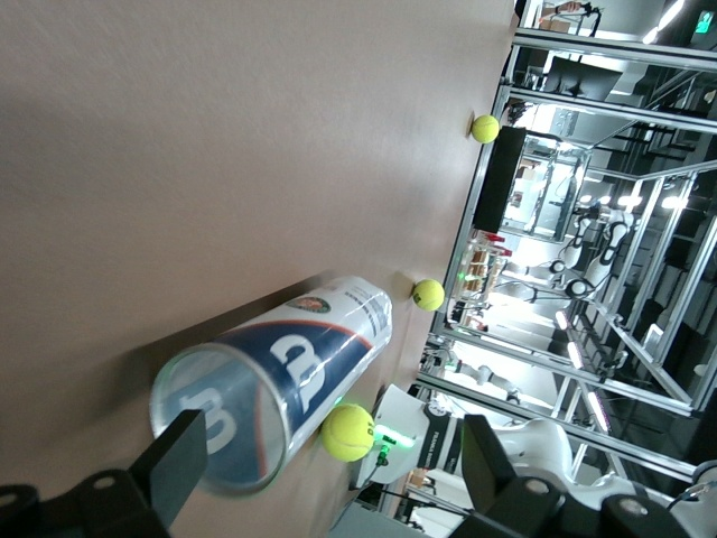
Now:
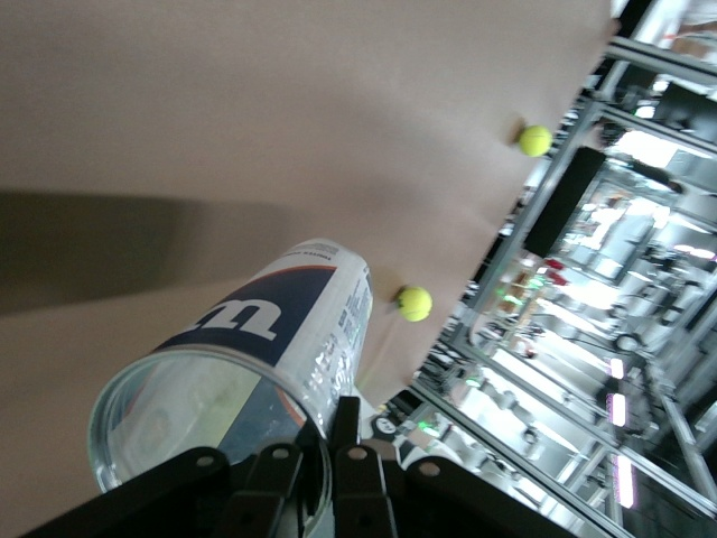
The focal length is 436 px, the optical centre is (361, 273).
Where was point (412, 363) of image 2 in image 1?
[418, 356]
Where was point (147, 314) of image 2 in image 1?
hidden
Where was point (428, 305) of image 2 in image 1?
[442, 292]
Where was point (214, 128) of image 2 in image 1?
[343, 165]
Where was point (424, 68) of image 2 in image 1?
[432, 85]
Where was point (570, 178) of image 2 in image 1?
[499, 157]
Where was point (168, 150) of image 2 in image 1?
[323, 190]
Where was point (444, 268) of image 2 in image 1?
[435, 258]
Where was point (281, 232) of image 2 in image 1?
[365, 247]
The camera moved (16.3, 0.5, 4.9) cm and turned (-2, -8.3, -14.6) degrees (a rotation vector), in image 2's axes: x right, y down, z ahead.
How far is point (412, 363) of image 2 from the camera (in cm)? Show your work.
Match in image 1: (418, 356)
Lens distortion: small
Corrected for the turn = (418, 356) rotated by (2, 8.3, 14.6) degrees = (461, 362)
Disparity in x = 461 - 412 = 49 px
Pixels from centre = 461 - 361 = 100 px
Depth = (focal length * move right - pixels from centre * move ahead) / disparity = (436 * 16.3 - 100 * 4.9) / 49 = (7106.8 - 490) / 49 = 6616.8 / 49 = 135.0 cm
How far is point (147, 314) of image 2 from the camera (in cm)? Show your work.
Match in image 1: hidden, so can't triangulate
Depth by eye ~ 34.2 cm
